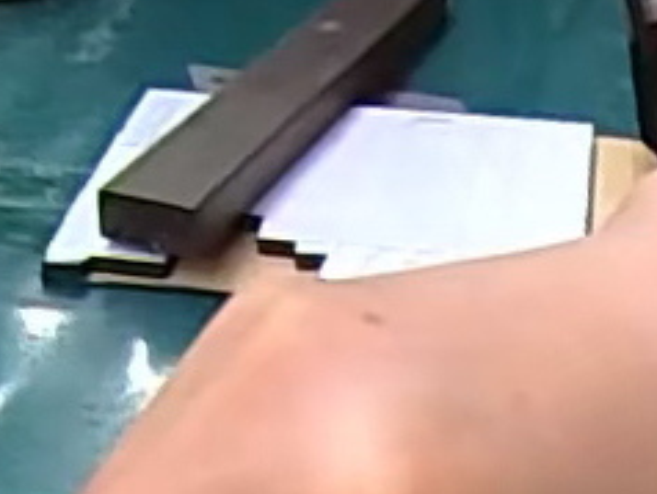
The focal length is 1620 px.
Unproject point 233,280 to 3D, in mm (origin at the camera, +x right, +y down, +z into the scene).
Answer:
(-25, 9, 432)

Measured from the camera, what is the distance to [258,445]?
185 millimetres

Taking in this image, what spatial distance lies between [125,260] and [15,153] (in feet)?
0.274

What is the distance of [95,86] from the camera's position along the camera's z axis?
0.541 metres

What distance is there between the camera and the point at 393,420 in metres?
0.181

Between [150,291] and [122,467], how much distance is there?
9.20 inches

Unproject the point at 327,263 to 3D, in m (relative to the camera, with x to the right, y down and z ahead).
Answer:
(0.000, 0.004, 0.433)

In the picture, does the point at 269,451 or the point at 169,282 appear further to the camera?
the point at 169,282

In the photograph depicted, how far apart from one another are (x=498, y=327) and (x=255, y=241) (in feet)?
0.811

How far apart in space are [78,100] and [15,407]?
17.2 centimetres

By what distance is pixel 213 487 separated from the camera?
0.615 ft

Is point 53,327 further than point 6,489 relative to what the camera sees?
Yes

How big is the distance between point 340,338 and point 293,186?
265mm

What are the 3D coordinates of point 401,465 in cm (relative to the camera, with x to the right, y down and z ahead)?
(0.8, 2.4, 17.7)

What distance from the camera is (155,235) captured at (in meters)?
0.425

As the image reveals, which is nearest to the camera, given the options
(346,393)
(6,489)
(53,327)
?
(346,393)

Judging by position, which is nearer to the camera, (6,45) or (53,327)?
(53,327)

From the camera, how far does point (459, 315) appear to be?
200 millimetres

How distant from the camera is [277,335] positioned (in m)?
0.191

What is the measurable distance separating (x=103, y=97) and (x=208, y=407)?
356 mm

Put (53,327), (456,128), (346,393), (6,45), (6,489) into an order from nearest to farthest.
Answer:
(346,393), (6,489), (53,327), (456,128), (6,45)

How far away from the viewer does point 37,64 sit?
1.789ft

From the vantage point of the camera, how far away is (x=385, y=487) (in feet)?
0.573
